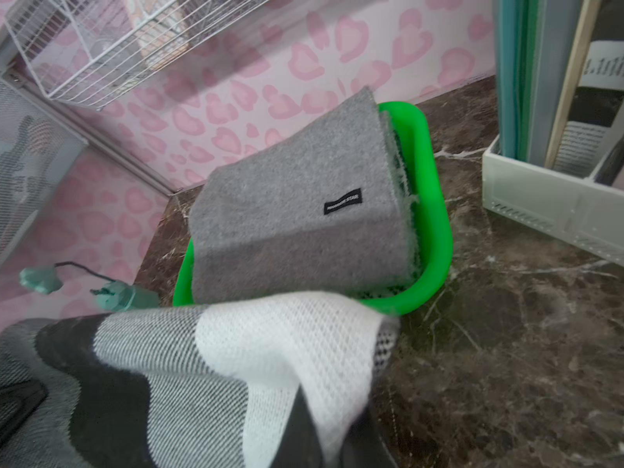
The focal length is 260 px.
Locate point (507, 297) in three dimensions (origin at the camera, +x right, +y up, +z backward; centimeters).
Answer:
(20.5, -6.2, -26.6)

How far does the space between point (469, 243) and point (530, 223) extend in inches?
2.47

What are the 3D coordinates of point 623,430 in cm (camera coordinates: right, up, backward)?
(24.1, -14.1, -19.1)

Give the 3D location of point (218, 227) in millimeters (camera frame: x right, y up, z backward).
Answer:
(-128, 8, -370)

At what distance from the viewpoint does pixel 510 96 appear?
0.665 feet

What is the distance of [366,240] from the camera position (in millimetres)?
264

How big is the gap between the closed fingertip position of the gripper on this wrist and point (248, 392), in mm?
55

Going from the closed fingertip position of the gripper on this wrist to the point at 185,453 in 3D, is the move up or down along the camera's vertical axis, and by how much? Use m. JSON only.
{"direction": "down", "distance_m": 0.069}

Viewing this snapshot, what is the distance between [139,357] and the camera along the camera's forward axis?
15.3 cm

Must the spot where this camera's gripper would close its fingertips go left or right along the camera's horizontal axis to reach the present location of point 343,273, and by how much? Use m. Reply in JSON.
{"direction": "right", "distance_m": 0.028}

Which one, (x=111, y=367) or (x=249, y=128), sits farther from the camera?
(x=249, y=128)

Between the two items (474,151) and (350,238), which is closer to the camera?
(350,238)

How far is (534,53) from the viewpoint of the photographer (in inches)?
6.87

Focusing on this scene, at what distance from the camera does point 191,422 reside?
0.153 meters

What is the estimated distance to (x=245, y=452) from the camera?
0.435ft

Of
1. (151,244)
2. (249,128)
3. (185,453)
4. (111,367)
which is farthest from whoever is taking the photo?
(151,244)

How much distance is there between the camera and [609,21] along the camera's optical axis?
0.167 metres

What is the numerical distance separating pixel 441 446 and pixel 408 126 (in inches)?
12.69

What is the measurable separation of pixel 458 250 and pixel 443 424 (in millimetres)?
173

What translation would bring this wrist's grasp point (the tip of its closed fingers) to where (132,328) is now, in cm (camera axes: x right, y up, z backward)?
(-11.2, -0.2, -6.7)

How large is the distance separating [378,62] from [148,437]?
0.536 metres

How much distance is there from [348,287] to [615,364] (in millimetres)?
230

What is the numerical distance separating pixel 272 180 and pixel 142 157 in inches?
21.78

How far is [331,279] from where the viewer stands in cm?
27.5

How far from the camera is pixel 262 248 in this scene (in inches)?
13.31

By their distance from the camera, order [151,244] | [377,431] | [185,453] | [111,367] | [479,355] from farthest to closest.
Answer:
[151,244], [479,355], [111,367], [185,453], [377,431]

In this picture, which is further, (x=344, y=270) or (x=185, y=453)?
(x=344, y=270)
